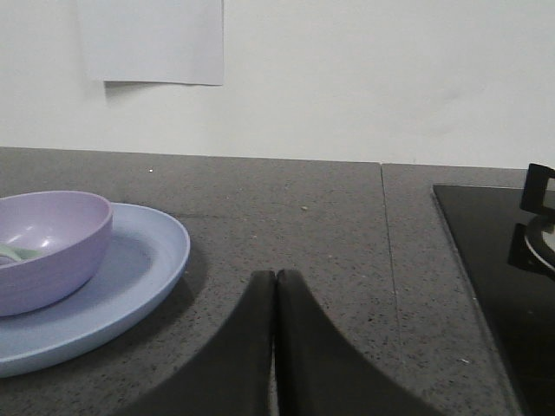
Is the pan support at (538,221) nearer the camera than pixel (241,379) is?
No

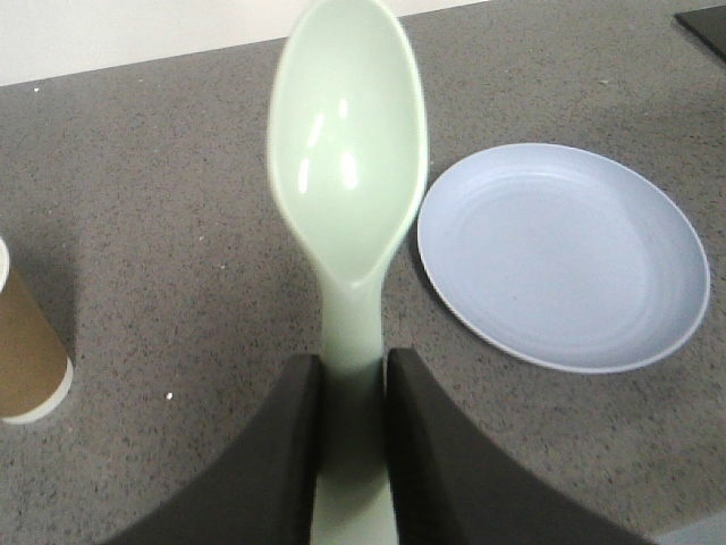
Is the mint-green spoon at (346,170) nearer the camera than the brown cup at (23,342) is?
Yes

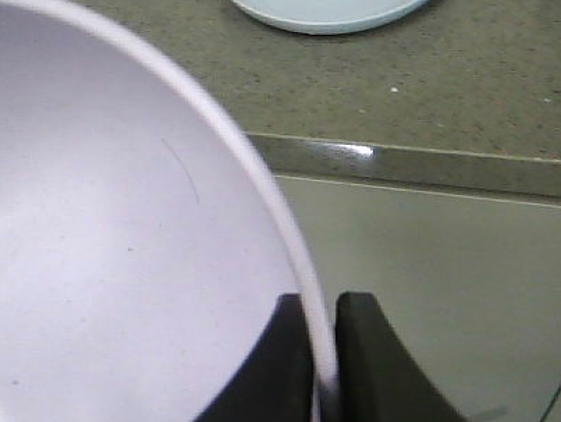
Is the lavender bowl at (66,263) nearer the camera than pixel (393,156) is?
Yes

